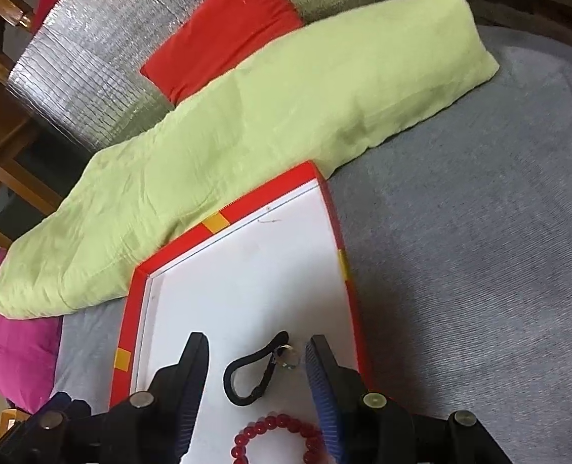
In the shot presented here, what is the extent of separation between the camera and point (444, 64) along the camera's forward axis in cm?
22.8

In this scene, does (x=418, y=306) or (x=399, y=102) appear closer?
(x=418, y=306)

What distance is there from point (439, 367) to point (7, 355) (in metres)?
0.734

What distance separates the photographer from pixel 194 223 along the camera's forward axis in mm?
342

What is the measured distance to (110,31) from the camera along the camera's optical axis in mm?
622

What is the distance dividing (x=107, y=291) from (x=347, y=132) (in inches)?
14.46

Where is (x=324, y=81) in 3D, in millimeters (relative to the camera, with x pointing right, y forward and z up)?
(38, 267, 142)

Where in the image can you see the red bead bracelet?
[278,455]

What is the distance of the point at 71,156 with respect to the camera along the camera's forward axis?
2.844 feet

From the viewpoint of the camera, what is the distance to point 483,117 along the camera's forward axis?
0.773ft

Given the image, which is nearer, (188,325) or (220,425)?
(220,425)

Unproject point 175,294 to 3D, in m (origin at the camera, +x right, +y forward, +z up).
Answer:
(-0.125, 0.331, -0.070)

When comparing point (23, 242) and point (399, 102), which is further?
point (23, 242)

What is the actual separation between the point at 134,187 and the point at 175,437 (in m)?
0.358

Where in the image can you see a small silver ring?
[288,355]

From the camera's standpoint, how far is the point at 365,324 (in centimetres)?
19.6

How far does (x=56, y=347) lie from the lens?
0.478m

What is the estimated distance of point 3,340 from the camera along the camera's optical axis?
42.2cm

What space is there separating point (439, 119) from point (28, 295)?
632 mm
